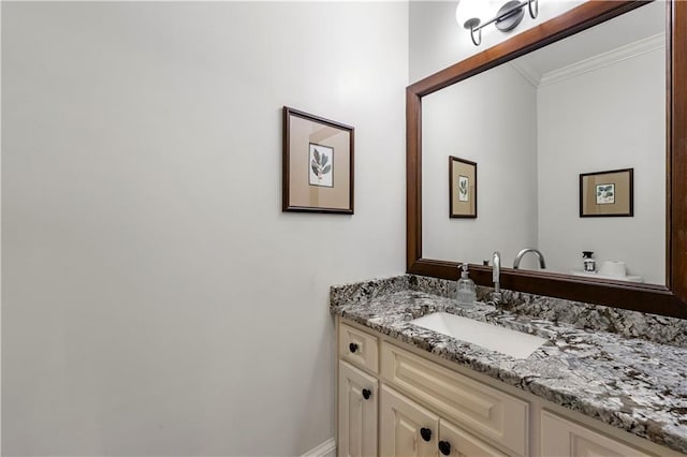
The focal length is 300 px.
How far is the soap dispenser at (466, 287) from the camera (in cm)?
141.4
